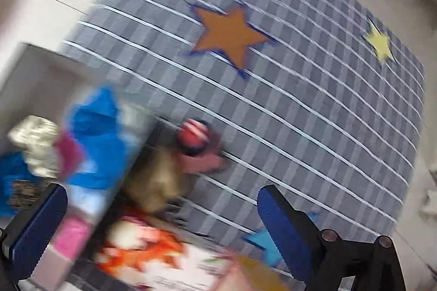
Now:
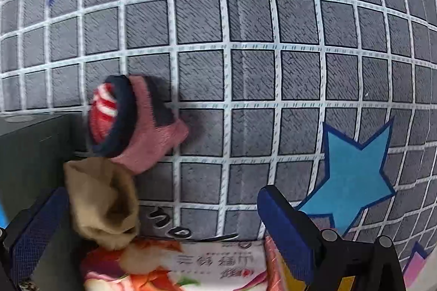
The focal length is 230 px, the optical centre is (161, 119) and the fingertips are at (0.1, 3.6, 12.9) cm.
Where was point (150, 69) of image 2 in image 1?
[216, 127]
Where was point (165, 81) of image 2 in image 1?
[219, 136]
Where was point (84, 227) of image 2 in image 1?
[156, 184]
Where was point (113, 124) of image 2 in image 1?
[199, 143]
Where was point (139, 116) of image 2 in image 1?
[210, 145]
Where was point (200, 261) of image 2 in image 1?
[193, 238]
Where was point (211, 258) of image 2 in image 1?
[198, 240]
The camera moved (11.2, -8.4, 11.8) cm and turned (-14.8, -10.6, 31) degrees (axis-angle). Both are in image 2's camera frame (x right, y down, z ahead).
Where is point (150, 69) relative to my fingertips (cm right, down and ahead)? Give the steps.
Match in image 1: (216, 127)
Lens distortion: small
Corrected for the turn = (216, 127) rotated by (14.8, 10.6, -31) degrees = (244, 23)
Disparity in x = 244 − 150 = 94 px
Pixels from centre = 244 − 161 = 83 px
Depth = (focal length × move right − pixels from centre × move ahead) / disparity = (230 × 11.2 − 83 × 11.8) / 94 = (2576 − 979.4) / 94 = 1596.6 / 94 = 17.0 cm
Right of the camera = (x − centre x) × depth / focal length = (150 − 161) × 17.0 / 230 = -0.8 cm
Down from the camera = (y − centre y) × depth / focal length = (69 − 119) × 17.0 / 230 = -3.7 cm
Offset = (right, down, depth) − fingertips = (-0.8, -3.7, 17.0) − (0.1, 3.6, 12.9) = (-0.9, -7.3, 4.1) cm
Is that point where the fingertips would close? no
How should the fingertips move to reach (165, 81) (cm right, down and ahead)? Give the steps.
Match in image 1: (219, 136)
Lens distortion: small
Corrected for the turn = (219, 136) rotated by (14.8, 10.6, -31) degrees = (252, 30)
Disparity in x = 252 − 165 = 87 px
Pixels from centre = 252 − 161 = 91 px
Depth = (focal length × move right − pixels from centre × move ahead) / disparity = (230 × 11.2 − 91 × 11.8) / 87 = (2576 − 1073.8) / 87 = 1502.2 / 87 = 17.3 cm
Right of the camera = (x − centre x) × depth / focal length = (165 − 161) × 17.3 / 230 = 0.3 cm
Down from the camera = (y − centre y) × depth / focal length = (81 − 119) × 17.3 / 230 = -2.9 cm
Offset = (right, down, depth) − fingertips = (0.3, -2.9, 17.3) − (0.1, 3.6, 12.9) = (0.2, -6.5, 4.4) cm
Is that point where the fingertips would close? no
